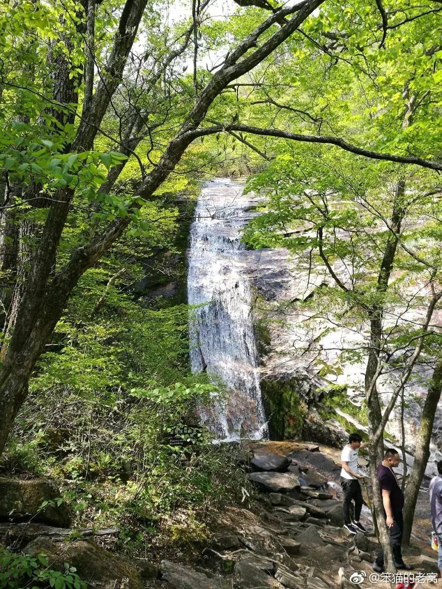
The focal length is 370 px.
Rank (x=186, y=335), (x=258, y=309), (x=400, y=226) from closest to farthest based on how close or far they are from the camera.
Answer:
1. (x=400, y=226)
2. (x=258, y=309)
3. (x=186, y=335)

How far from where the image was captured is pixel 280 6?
11.5ft

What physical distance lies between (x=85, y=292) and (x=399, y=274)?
9447mm

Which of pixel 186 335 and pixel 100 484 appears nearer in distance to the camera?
pixel 100 484

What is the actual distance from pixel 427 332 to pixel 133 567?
181 inches

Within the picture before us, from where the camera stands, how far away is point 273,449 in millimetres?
10570

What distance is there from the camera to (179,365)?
7965 millimetres

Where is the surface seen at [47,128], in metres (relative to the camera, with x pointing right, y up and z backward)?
(-1.33, 1.27, -2.82)

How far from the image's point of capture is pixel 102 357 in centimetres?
592

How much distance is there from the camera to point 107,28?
5.34 m

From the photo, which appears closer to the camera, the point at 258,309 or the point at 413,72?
the point at 413,72

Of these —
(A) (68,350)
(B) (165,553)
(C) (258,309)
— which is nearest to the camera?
(B) (165,553)

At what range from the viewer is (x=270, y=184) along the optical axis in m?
6.55

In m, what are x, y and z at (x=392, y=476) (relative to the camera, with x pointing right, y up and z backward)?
(2.20, -2.34, -4.74)

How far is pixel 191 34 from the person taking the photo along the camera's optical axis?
7523 millimetres

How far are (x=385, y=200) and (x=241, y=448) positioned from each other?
539 cm

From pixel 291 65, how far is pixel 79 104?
14.9 feet

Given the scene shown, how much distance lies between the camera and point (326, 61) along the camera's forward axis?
5.16 meters

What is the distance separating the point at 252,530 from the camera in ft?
16.8

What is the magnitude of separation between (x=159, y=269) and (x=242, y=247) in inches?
295

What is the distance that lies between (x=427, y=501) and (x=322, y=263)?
5.99 m

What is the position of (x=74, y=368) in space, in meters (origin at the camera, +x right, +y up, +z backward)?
(-1.94, -0.98, -4.88)
